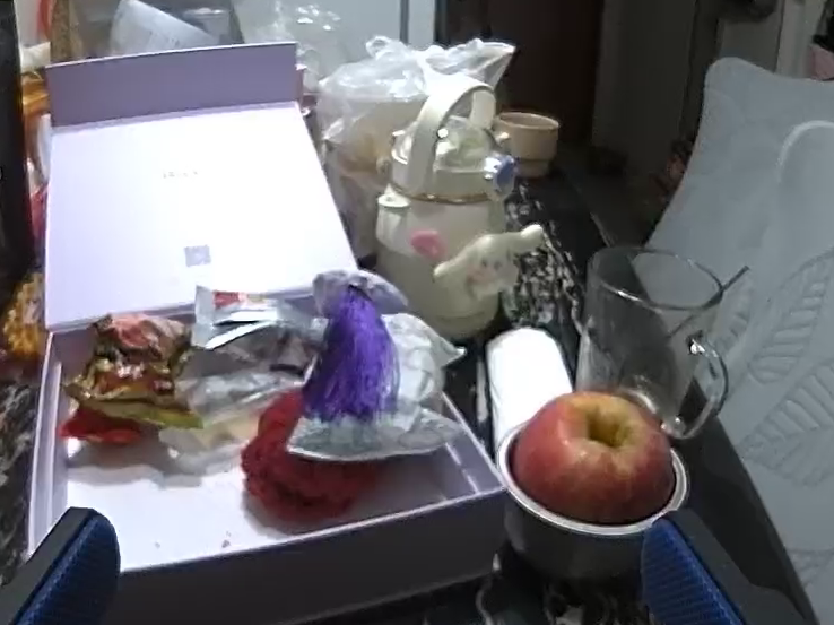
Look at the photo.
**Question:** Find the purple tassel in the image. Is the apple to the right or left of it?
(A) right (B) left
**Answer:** (A) right

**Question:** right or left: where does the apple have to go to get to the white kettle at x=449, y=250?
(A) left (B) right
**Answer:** (A) left

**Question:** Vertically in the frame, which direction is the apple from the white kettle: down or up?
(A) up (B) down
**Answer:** (B) down

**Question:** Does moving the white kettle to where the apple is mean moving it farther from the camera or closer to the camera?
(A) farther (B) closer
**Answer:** (B) closer

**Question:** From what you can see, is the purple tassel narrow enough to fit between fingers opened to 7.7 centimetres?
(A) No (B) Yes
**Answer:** (B) Yes

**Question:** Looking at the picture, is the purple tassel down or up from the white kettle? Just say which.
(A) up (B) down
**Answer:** (B) down

